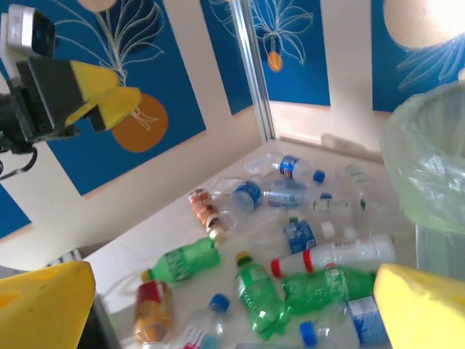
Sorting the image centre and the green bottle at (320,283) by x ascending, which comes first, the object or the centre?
The centre.
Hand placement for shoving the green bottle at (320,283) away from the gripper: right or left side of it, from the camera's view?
Left.
